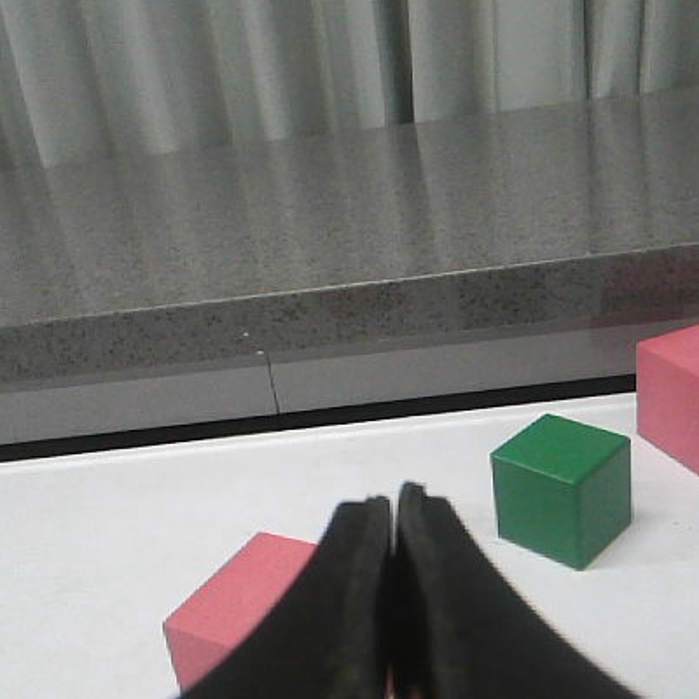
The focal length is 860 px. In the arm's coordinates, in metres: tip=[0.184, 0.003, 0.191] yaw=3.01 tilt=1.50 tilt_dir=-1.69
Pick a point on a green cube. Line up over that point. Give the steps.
Green cube: pixel (563, 486)
Spot straight below the gripper: below the image
Offset right in the image ≈ 0.062 m
Offset up in the image ≈ 0.236 m
Image right, in the arm's axes = (cos(yaw), sin(yaw)) = (cos(3.01), sin(3.01)) = (-0.991, 0.131)
Image up, in the arm's axes = (-sin(yaw), cos(yaw)) = (-0.131, -0.991)
Move = offset right * image right + offset up * image up = 0.062 * (-0.991, 0.131) + 0.236 * (-0.131, -0.991) = (-0.092, -0.226) m
Goal = tip + move = (0.184, 0.003) + (-0.092, -0.226) = (0.092, -0.223) m
Distance to move = sqrt((-0.092)^2 + (-0.226)^2) = 0.244 m
Already lined up (within 0.02 m)? 0.244 >= 0.02, so no
